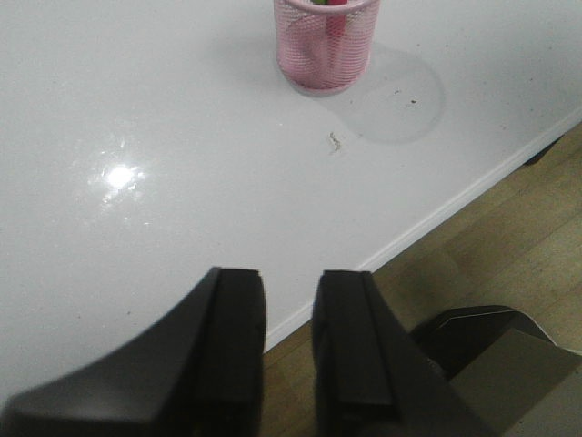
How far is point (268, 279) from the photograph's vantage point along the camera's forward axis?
0.33 m

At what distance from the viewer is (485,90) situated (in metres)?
0.38

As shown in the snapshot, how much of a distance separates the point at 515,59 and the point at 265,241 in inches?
10.46

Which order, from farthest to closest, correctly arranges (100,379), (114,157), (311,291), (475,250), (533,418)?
(475,250)
(533,418)
(114,157)
(311,291)
(100,379)

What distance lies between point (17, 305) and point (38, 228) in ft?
0.19

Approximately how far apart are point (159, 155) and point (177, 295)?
117mm

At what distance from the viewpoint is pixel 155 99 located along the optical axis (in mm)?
388

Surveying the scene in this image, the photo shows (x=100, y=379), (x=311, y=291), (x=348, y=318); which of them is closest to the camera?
(x=100, y=379)

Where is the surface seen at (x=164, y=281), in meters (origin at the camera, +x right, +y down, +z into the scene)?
(-0.095, 0.062, 0.332)

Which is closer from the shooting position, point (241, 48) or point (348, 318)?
point (348, 318)

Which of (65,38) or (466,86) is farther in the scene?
(65,38)

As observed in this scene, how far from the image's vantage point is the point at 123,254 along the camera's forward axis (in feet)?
1.12

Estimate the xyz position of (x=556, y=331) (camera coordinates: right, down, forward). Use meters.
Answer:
(0.571, 0.287, 0.968)

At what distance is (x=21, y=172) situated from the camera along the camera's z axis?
36.9cm

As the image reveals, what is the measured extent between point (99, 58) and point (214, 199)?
177 millimetres

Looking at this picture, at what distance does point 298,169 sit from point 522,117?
0.19 metres

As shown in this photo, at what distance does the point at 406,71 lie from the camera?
387 mm

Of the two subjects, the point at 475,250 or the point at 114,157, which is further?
the point at 475,250

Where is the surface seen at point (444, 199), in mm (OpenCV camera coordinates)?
(118, 1, 346)

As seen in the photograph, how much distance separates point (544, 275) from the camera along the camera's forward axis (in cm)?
101.1

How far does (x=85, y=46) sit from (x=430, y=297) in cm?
85.5

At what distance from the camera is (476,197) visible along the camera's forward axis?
13.64 inches

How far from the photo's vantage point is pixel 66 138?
0.38 m
